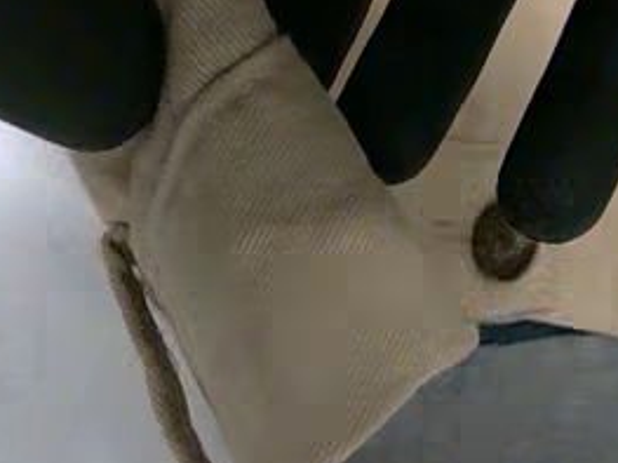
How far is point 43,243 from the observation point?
0.807 ft

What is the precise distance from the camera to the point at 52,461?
0.24m

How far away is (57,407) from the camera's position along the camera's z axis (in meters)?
0.24

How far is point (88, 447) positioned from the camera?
0.788 feet
